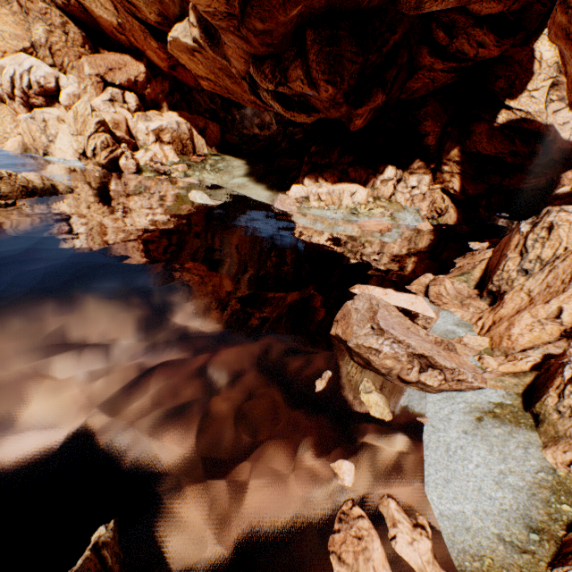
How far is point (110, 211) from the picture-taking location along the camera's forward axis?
24422 mm

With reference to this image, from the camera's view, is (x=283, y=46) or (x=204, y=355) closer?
(x=204, y=355)

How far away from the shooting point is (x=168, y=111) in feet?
178

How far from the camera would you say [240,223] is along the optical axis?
26953mm

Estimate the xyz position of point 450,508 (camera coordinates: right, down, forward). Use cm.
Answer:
(399, 541, 696)

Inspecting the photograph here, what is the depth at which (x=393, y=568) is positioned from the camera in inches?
230

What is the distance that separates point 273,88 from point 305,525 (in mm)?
36716

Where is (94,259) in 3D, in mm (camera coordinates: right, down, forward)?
(-10746, -1478, 16031)

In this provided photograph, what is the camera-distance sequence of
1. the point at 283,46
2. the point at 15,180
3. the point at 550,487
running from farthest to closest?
the point at 283,46, the point at 15,180, the point at 550,487

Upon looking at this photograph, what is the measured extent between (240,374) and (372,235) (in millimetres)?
24507

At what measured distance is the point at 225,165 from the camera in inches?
1973

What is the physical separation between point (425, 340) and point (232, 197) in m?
32.9

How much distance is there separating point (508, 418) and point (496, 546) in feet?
13.0

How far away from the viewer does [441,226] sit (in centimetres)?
4078

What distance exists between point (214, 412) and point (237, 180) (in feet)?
140

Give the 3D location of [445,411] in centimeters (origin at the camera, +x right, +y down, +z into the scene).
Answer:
(535, 421, 959)

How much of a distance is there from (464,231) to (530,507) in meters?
40.8

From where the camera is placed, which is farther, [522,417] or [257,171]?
[257,171]

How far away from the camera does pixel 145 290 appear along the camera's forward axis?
14.0 meters

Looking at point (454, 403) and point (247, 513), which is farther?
point (454, 403)

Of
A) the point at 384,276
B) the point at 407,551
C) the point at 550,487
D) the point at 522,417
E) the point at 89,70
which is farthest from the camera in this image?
the point at 89,70

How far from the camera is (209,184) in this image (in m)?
44.0

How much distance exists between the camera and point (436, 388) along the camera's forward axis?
10.0 metres
